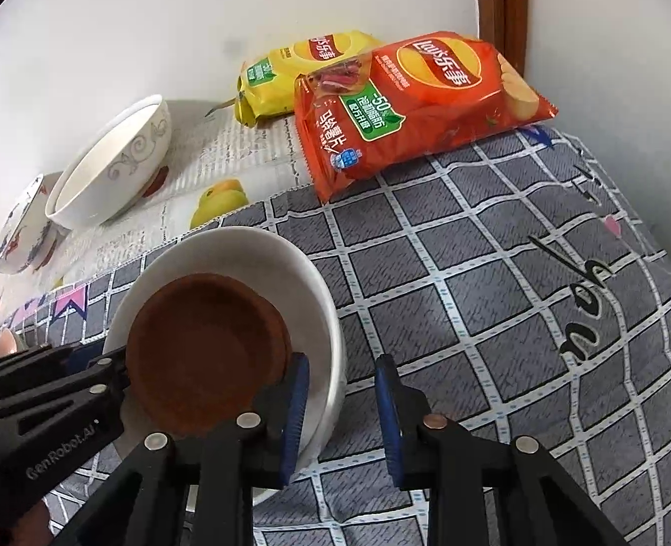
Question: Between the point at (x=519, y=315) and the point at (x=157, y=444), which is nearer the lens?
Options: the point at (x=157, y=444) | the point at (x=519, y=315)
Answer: the point at (x=157, y=444)

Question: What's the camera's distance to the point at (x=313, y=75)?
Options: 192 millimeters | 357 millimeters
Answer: 192 millimeters

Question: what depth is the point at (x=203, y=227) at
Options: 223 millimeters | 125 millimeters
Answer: 223 millimeters

